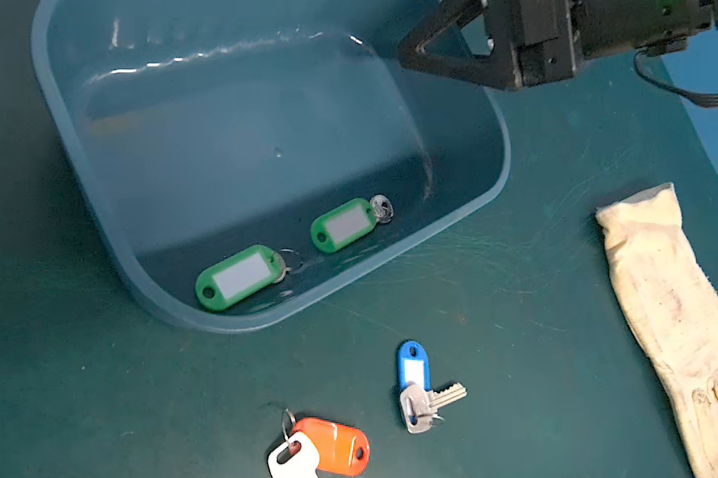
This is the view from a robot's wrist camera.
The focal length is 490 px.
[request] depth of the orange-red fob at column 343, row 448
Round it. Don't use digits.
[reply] Twenty-five centimetres
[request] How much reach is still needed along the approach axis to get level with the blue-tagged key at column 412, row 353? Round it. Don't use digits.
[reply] Sixteen centimetres
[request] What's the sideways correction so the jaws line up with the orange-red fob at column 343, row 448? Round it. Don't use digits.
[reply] Right: one centimetre
